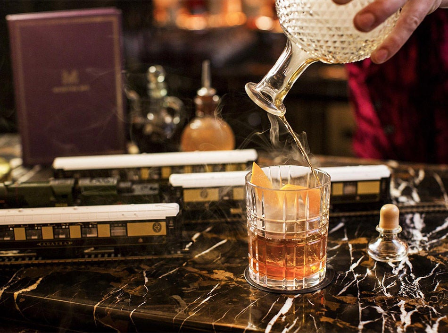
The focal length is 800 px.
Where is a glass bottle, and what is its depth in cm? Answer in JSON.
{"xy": [207, 121], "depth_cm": 107.2}
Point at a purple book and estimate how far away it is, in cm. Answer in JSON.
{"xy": [67, 83], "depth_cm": 112.0}
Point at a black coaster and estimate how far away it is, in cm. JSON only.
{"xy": [300, 291], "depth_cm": 76.0}
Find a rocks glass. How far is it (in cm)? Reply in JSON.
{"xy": [288, 229], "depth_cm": 75.5}
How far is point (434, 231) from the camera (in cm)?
88.6
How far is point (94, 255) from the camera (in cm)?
82.9
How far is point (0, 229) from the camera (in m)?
0.817
